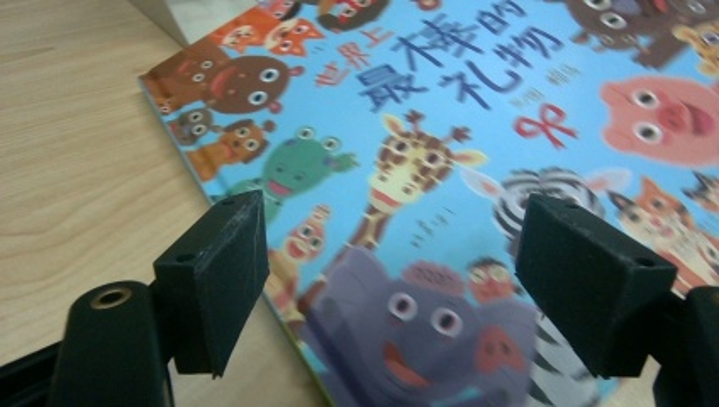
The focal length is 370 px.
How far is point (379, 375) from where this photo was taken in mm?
123

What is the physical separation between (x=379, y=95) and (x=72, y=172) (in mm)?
156

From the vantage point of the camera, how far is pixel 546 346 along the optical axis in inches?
4.83

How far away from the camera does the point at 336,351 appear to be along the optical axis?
0.127 meters

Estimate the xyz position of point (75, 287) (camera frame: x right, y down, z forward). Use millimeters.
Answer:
(-111, 33, 142)

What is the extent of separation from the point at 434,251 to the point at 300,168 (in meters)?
0.071

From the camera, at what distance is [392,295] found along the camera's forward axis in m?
0.135

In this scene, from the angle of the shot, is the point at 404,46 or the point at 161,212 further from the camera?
the point at 404,46

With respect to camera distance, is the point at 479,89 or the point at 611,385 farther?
the point at 479,89

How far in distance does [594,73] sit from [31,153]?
0.929 ft

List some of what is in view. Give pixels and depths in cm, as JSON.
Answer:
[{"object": "cover", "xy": [441, 128], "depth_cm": 17.1}]

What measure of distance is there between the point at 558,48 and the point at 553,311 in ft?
0.521

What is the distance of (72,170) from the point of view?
17.9 cm

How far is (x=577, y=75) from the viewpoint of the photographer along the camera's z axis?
0.180 m

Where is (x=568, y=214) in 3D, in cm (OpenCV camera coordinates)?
(4.7, 0.2, 8.2)

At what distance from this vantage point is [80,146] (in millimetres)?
190

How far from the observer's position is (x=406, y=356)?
125 millimetres

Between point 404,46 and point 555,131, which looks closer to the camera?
point 555,131
